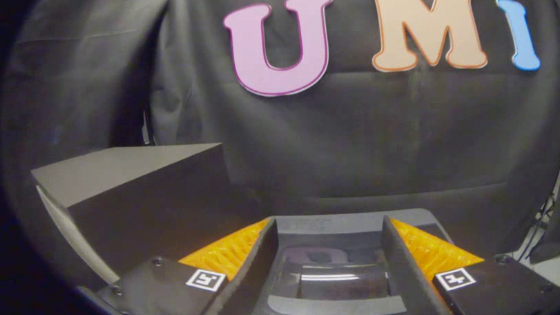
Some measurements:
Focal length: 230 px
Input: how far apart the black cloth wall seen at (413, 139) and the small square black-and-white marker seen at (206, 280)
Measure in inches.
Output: Approx. 21.3 in.
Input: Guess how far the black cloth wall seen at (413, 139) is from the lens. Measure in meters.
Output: Approx. 0.473 m.
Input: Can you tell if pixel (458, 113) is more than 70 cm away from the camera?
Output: Nope.
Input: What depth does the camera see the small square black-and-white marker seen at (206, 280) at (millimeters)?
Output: Approx. 77 mm.
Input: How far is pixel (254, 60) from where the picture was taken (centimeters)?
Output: Approx. 52.8 cm.
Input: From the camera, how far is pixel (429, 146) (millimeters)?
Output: Approx. 465 mm.
